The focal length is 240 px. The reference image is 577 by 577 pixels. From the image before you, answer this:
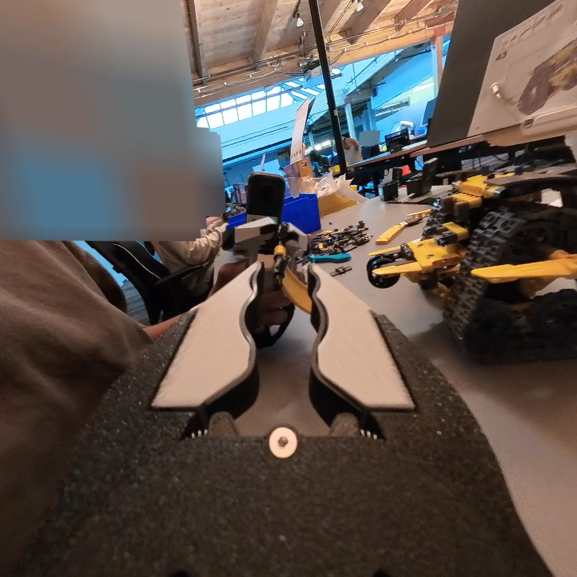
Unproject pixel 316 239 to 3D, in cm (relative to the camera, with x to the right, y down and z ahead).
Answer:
(7.3, -12.8, 63.6)

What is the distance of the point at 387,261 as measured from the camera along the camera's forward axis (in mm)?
238

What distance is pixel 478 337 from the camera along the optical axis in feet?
0.62

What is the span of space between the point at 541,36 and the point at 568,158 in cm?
212.2

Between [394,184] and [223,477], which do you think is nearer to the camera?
[223,477]

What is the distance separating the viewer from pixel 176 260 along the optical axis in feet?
4.16

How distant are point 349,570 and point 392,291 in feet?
1.03

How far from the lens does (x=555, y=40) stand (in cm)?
28.6

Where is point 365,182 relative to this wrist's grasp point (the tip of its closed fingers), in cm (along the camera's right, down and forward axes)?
(118.5, -162.1, 358.4)

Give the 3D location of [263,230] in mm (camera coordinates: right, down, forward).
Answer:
(-17, -40, 167)

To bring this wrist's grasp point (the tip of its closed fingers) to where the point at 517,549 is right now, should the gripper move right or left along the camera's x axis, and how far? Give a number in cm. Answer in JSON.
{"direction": "right", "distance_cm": 3.9}

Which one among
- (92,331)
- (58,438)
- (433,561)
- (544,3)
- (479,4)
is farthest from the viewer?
(479,4)

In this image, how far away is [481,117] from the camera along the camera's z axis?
14.33 inches

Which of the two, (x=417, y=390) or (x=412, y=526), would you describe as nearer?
(x=412, y=526)

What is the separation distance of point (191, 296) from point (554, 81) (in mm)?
1366

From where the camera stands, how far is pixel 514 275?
0.13 metres

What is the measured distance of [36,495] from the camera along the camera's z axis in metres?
0.14

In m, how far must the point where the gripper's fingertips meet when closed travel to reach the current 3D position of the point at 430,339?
0.17

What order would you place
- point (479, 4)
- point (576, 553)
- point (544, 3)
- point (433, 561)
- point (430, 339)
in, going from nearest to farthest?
1. point (433, 561)
2. point (576, 553)
3. point (430, 339)
4. point (544, 3)
5. point (479, 4)

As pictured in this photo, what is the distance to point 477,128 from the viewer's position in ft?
1.21

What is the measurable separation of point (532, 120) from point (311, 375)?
1.439ft

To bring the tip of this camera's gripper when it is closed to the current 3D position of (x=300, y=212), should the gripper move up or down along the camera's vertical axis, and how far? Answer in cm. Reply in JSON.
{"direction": "up", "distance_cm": 21.0}

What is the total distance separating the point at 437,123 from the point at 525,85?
132 mm

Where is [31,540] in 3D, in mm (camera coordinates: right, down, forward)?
(-137, 135, 129)

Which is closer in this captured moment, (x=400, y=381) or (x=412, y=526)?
(x=412, y=526)

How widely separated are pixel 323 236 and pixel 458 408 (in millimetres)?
601

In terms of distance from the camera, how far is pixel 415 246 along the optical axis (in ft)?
0.80
